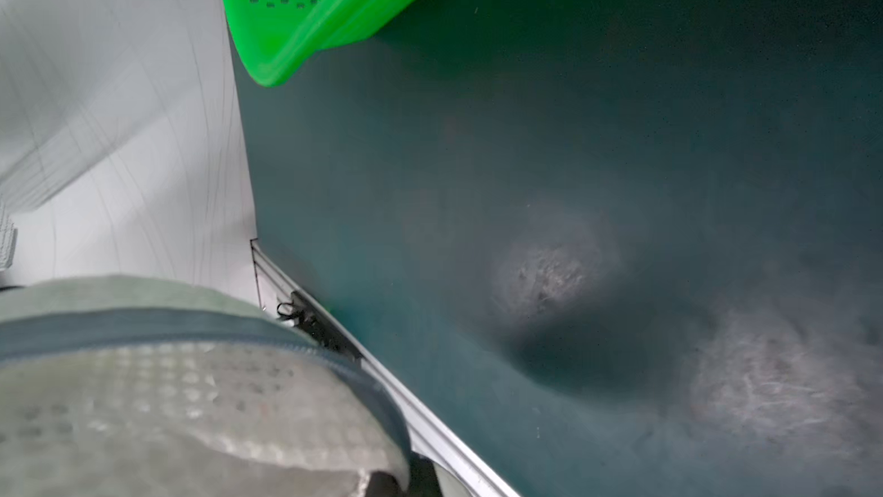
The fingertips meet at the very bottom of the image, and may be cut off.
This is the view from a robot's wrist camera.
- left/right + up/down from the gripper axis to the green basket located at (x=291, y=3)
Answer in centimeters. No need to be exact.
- left by 9 centimeters and up by 13 centimeters
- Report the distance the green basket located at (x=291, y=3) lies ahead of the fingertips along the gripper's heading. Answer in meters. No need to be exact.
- 0.31 meters
